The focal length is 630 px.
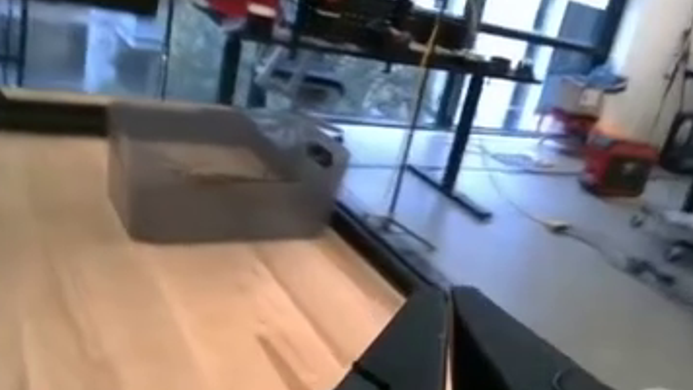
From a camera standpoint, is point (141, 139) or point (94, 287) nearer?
point (94, 287)

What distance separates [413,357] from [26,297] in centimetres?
40.4

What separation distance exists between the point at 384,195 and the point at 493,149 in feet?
5.15

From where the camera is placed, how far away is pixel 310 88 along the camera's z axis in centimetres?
372.6

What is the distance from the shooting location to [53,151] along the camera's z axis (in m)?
0.66

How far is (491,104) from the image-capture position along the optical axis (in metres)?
4.86

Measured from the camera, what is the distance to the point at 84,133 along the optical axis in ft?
2.37

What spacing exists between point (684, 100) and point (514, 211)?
2.80 m

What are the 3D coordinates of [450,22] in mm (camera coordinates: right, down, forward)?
(477, -781, 2857)

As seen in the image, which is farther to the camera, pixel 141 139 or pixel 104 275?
pixel 141 139

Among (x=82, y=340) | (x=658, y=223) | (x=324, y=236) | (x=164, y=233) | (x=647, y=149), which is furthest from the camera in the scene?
(x=647, y=149)

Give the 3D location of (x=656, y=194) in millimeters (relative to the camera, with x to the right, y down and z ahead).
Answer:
(2209, -6, 4345)

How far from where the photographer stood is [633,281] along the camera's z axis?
299.8 centimetres

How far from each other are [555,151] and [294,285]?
482.1 cm

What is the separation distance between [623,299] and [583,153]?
244.0 centimetres

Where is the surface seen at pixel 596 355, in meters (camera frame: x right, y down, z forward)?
(0.925, 0.594, 2.263)

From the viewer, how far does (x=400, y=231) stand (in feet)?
9.80

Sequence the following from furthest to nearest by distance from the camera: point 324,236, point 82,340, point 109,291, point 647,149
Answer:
point 647,149, point 324,236, point 109,291, point 82,340

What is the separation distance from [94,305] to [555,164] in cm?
457.4

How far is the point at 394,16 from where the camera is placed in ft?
8.43

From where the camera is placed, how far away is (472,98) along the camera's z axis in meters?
3.50

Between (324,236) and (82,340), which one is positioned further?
(324,236)

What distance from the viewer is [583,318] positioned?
251.2 centimetres
